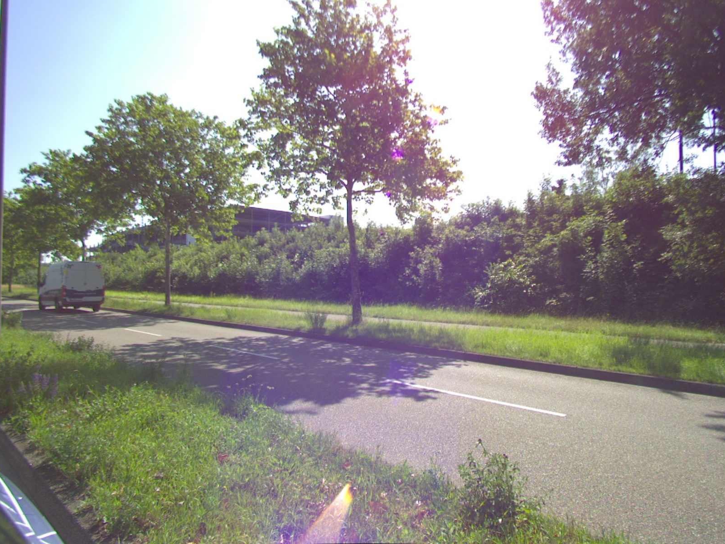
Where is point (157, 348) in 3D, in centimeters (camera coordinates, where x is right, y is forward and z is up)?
(-505, 1120, -182)

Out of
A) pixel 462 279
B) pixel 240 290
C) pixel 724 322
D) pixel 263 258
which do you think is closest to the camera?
pixel 724 322

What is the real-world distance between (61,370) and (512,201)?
28114mm

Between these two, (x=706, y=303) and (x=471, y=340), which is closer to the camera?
(x=471, y=340)

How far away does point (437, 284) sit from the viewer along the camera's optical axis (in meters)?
25.7

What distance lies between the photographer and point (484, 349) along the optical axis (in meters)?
10.1

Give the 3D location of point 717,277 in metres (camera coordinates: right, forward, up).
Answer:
(14.28, 17.99, -0.23)

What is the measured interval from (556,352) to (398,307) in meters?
17.5

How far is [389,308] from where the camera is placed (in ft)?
79.2

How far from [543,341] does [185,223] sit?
74.4 feet

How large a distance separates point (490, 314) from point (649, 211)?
9.18 metres

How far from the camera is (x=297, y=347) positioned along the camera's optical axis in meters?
11.6

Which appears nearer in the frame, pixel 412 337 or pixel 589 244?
pixel 412 337

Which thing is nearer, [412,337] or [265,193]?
[412,337]

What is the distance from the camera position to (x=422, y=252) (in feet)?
98.3

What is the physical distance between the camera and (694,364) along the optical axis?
24.5ft

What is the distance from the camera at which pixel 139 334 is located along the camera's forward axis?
1439 cm

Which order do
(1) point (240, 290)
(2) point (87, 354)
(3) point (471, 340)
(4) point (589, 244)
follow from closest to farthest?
(2) point (87, 354) → (3) point (471, 340) → (4) point (589, 244) → (1) point (240, 290)

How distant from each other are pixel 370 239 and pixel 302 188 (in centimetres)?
1420

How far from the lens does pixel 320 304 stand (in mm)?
27860

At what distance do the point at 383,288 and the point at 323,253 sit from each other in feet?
19.3

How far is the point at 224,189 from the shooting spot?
2583cm

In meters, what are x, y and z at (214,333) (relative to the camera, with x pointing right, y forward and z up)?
(-4.78, 14.63, -1.93)
